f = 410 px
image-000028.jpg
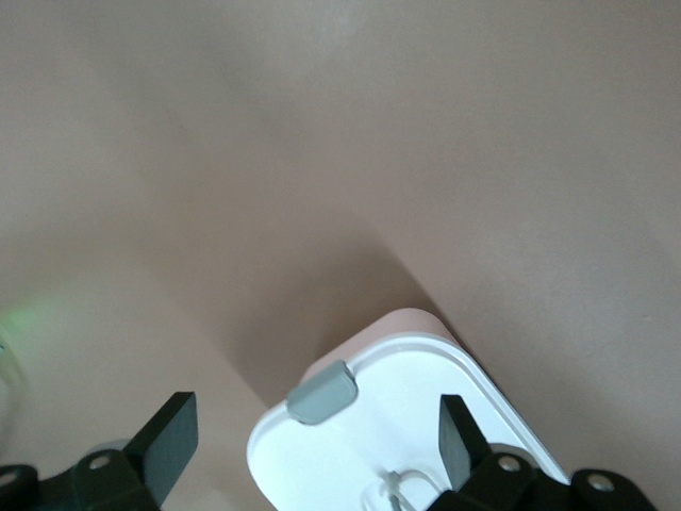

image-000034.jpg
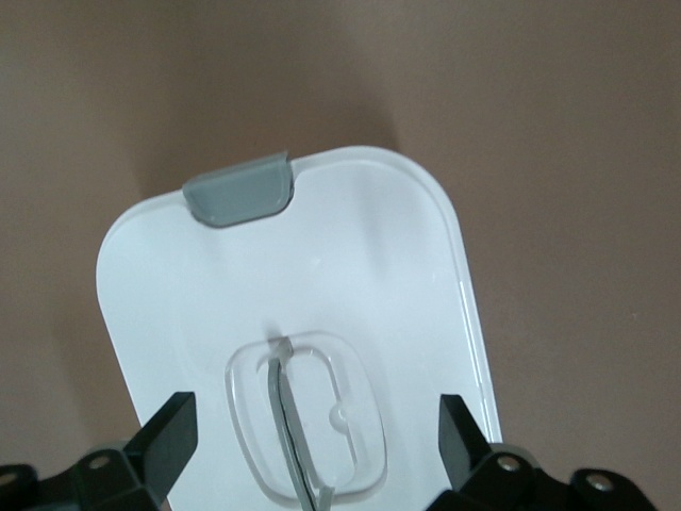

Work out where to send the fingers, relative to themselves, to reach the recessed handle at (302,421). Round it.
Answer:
Left by 0.02 m; down by 0.05 m; forward by 0.11 m
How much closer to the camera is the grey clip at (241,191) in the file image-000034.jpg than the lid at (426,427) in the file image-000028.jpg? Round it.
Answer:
0.11 m
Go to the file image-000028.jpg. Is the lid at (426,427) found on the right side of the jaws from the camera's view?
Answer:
Yes
